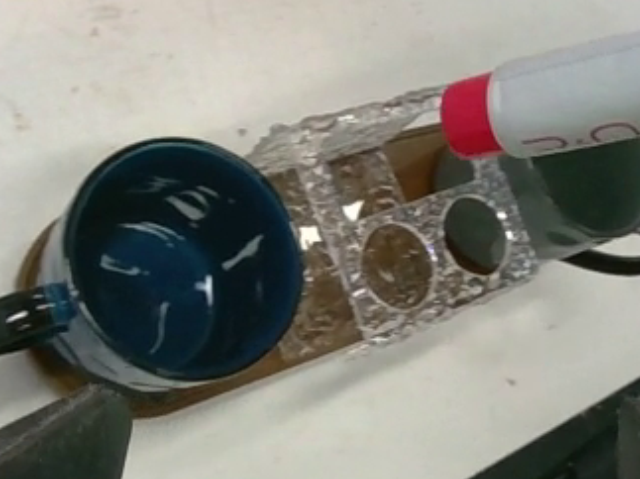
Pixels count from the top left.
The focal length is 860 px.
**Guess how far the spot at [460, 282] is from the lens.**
~371 millimetres

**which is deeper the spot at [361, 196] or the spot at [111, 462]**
the spot at [361, 196]

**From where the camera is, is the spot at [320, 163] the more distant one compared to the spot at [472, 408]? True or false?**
false

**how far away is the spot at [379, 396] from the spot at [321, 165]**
~161 millimetres

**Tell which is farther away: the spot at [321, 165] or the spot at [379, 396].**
the spot at [379, 396]

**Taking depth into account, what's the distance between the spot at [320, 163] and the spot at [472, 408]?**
~205 millimetres

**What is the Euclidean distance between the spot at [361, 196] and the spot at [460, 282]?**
~58 millimetres

